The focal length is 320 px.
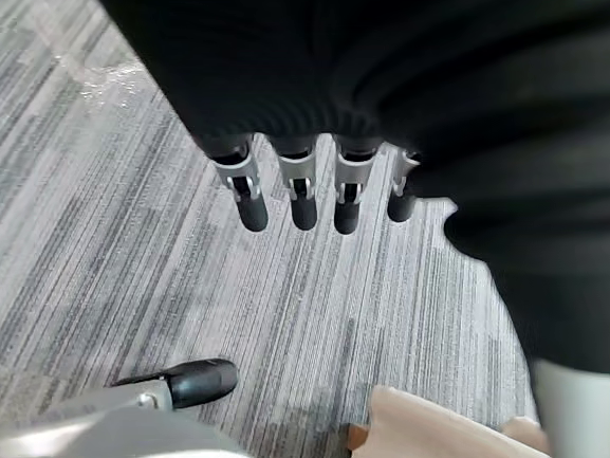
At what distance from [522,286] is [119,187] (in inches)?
24.64

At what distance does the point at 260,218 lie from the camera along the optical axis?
0.171 metres

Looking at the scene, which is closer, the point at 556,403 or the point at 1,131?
the point at 556,403

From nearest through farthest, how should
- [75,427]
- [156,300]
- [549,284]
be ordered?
[549,284], [75,427], [156,300]

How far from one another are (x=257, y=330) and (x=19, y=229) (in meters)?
0.403

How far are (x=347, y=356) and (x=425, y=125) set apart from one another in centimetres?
57.6

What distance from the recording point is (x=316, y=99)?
0.253 feet

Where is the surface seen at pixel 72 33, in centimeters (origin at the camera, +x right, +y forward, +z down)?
(-43.7, 63.3, -36.7)

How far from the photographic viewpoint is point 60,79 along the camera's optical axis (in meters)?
0.600

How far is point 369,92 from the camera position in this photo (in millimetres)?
66

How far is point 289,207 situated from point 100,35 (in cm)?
48.9

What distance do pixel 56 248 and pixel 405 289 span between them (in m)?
0.619

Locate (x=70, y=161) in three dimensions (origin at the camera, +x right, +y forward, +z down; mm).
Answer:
(-396, 560, -113)

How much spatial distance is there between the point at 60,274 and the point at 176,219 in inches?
7.38

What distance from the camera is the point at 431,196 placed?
7.1cm

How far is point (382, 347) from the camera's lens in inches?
23.44

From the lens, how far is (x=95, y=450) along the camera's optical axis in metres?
0.196

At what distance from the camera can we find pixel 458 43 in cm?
5.2

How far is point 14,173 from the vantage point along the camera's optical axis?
20.90 inches

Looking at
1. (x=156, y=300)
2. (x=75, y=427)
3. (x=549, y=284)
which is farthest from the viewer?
(x=156, y=300)

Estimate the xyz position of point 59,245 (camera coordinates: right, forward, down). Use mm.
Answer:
(-387, 517, 28)

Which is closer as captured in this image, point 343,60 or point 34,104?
point 343,60

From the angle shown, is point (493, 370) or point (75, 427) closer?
point (75, 427)
